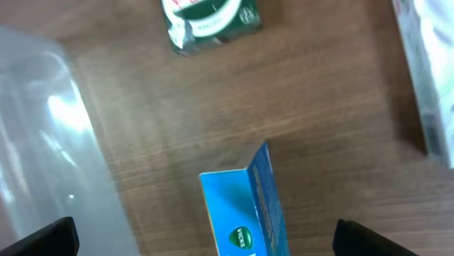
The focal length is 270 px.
Sorting the image centre and the white Panadol box at (438, 5) by x ascending, which comes first, the object or the centre? the centre
Which way should the white Panadol box at (438, 5) slide to get closer to the centre of the photo, right or left? left
